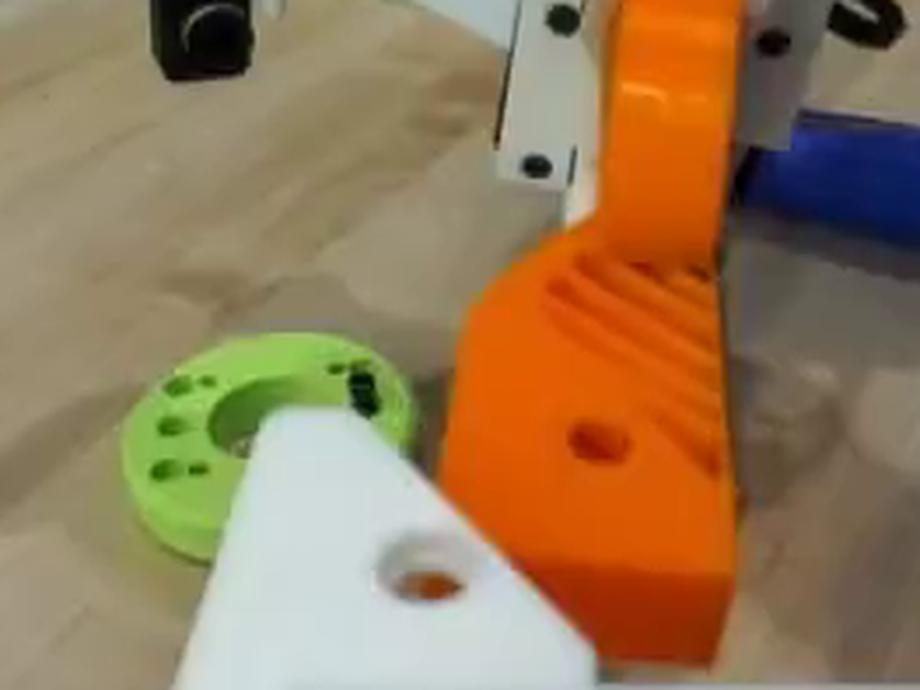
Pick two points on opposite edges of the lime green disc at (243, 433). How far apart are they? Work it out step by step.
True size ~ 8.5 cm
Edge pixels: (133, 496), (377, 358)
Size in pixels = sqrt((377 - 133)**2 + (496 - 358)**2) = 280 px
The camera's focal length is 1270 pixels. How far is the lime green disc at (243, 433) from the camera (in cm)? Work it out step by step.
Distance = focal length * true size / size in pixels = 1270 * 8.5 / 280 = 38.6 cm
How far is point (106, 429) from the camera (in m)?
0.41
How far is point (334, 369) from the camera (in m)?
0.41
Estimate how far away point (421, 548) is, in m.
0.15
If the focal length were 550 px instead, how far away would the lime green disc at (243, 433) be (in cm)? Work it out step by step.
Distance = focal length * true size / size in pixels = 550 * 8.5 / 280 = 16.7 cm
